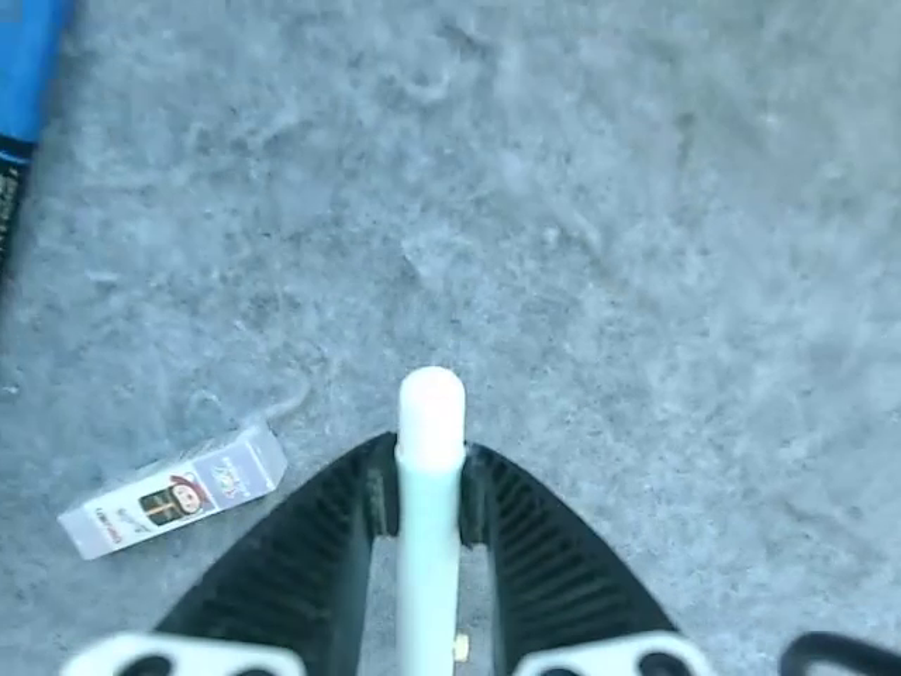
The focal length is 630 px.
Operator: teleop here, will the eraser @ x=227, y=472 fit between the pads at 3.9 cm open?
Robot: yes
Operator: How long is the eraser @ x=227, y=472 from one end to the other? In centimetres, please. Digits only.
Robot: 6.1
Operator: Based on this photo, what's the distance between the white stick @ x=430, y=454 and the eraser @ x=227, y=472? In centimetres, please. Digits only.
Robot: 7.2
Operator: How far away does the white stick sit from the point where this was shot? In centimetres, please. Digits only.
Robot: 12.4
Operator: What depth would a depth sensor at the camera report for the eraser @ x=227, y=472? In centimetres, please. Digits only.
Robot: 16.8
